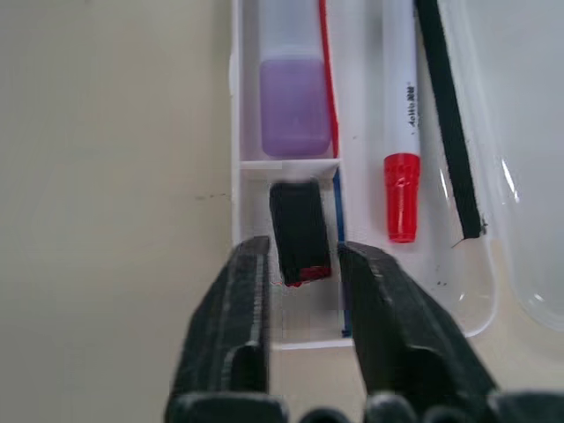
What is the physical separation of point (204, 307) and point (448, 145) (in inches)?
4.56

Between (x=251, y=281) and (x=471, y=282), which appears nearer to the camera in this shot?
(x=251, y=281)

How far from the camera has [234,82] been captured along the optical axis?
145 millimetres

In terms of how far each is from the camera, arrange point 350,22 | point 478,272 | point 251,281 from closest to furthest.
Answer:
point 251,281, point 478,272, point 350,22

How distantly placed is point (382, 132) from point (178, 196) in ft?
0.286

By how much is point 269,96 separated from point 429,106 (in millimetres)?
68

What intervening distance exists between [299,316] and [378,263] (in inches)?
2.11

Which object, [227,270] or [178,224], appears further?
[178,224]

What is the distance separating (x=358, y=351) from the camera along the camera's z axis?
83mm

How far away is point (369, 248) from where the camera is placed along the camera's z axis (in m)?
0.088

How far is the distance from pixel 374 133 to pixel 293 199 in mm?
49

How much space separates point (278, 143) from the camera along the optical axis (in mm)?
132

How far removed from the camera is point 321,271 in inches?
4.67

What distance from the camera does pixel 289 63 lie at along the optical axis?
13.8cm

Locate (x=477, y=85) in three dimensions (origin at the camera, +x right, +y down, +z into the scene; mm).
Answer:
(79, -50, 138)

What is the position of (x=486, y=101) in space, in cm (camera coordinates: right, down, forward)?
(8.2, -4.3, 13.5)

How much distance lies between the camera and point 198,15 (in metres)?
0.159

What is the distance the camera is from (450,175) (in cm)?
13.6

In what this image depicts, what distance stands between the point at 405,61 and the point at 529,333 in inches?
4.48

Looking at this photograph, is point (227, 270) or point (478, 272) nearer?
point (227, 270)

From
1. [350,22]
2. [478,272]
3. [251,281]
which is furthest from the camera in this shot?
[350,22]

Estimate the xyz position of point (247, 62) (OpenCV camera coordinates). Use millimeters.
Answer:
(-14, -65, 152)

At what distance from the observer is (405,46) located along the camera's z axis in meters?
0.146
